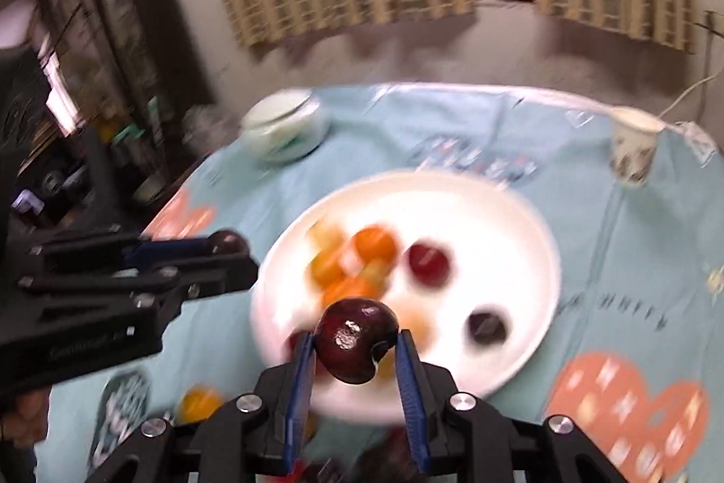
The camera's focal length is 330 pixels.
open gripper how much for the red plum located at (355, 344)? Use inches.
1.1 inches

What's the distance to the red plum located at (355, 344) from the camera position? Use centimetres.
12.2 centimetres

